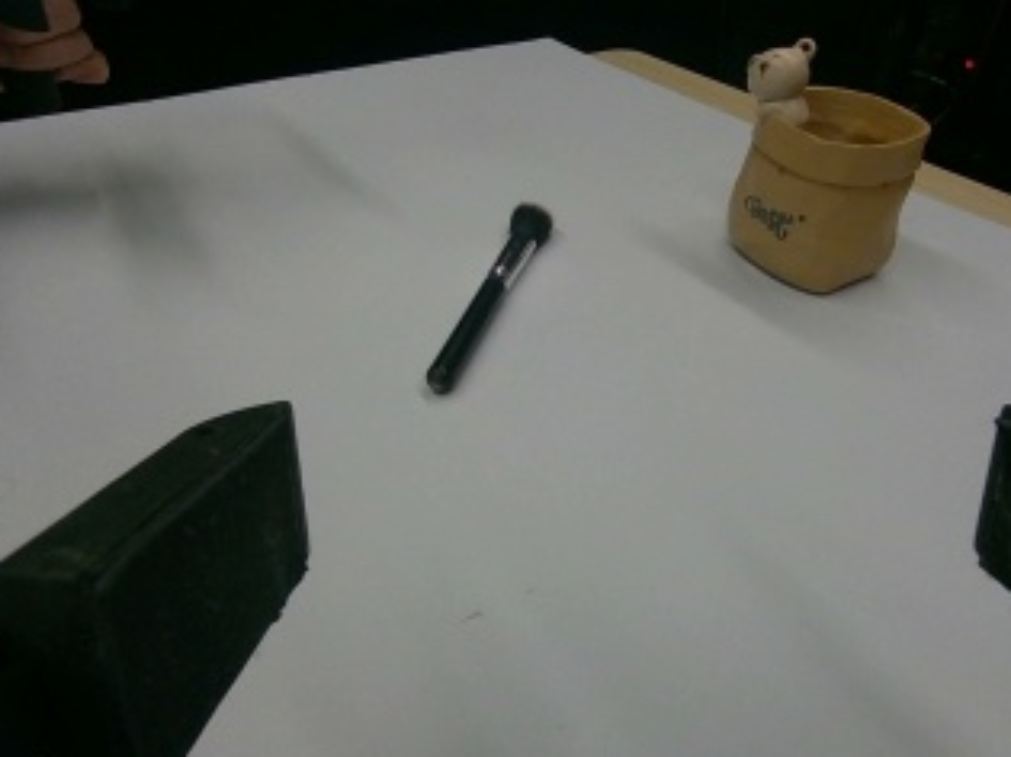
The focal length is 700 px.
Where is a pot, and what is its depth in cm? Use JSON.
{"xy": [829, 187], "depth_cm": 30.9}
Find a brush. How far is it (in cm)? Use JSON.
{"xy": [489, 299], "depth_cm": 32.0}
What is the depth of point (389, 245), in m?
0.372
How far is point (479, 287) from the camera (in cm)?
32.8
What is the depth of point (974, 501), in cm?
24.3
